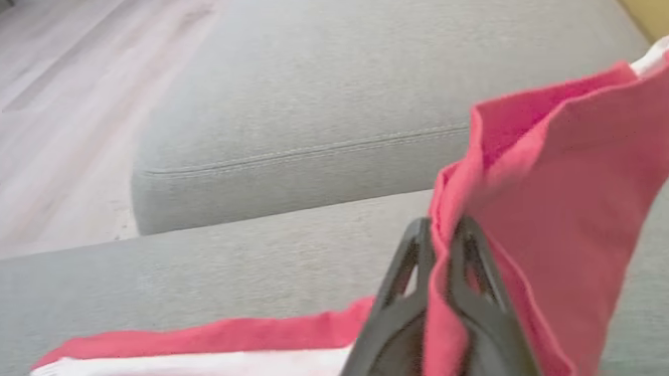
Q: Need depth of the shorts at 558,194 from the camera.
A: about 11.9 cm
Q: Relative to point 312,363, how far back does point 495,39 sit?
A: about 29.5 cm
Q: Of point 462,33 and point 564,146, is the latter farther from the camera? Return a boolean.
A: false
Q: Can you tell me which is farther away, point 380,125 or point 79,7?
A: point 79,7
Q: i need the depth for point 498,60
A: about 45.4 cm
